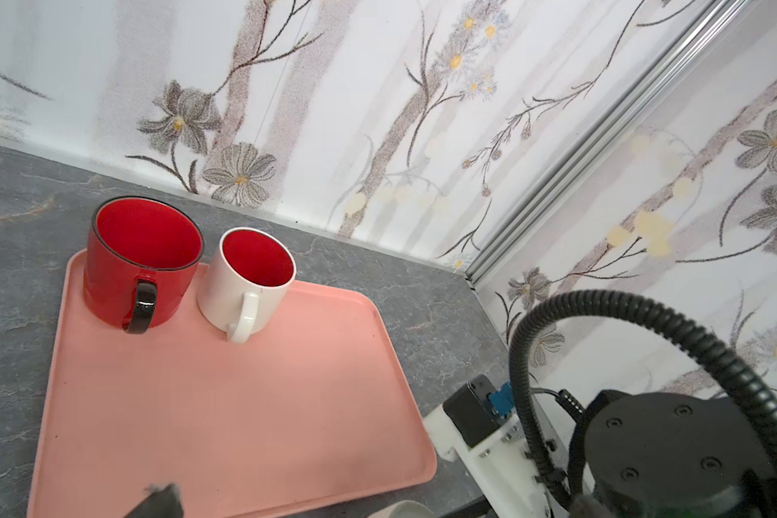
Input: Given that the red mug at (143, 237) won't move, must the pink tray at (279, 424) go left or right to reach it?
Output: left
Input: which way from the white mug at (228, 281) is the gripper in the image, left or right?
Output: right
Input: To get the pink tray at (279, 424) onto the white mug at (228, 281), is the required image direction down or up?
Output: up
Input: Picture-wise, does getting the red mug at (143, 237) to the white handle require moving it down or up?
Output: down
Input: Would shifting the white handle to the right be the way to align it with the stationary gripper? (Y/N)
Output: Y
